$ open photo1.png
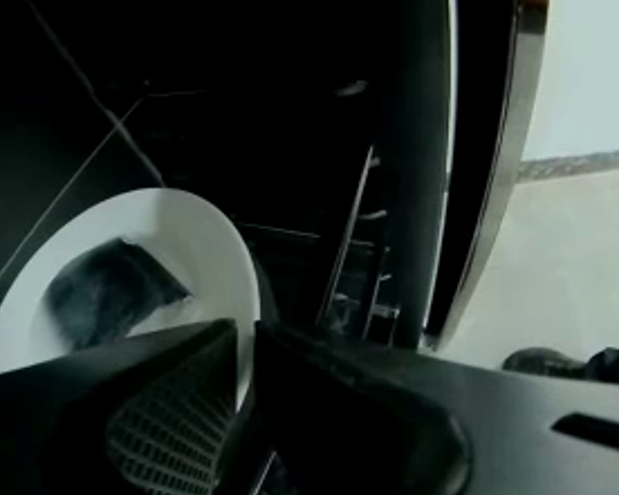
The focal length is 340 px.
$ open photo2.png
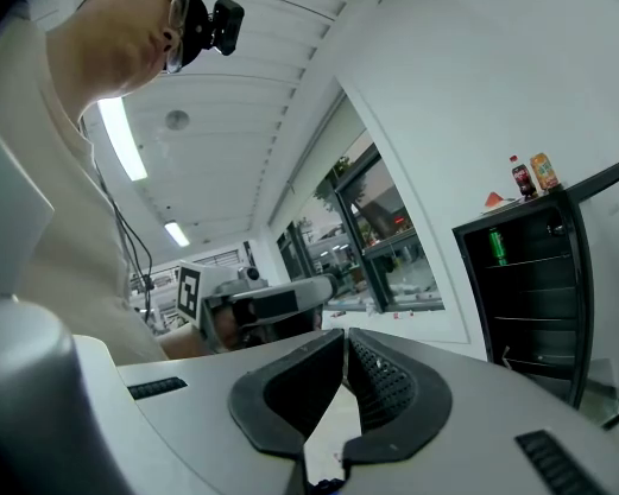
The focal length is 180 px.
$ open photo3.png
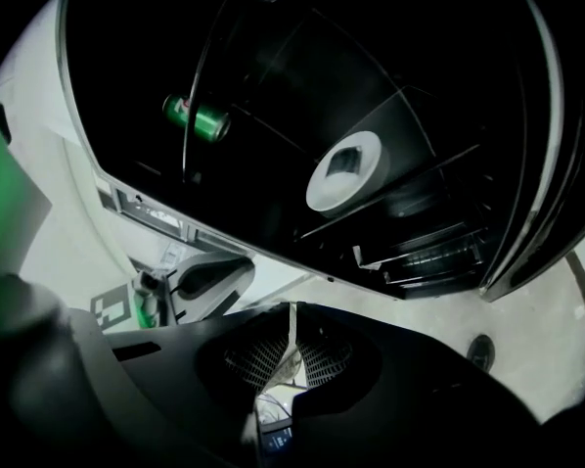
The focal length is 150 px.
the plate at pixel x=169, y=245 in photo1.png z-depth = 14.4 cm
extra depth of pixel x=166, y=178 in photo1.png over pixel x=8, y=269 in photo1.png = 14.9 cm
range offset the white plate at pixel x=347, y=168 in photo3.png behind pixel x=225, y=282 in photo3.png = 4.7 cm
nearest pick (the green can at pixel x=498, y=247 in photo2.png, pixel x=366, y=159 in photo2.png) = the green can at pixel x=498, y=247 in photo2.png
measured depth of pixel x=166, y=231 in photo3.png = 117.1 cm
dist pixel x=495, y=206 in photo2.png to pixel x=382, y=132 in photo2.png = 85.3 cm
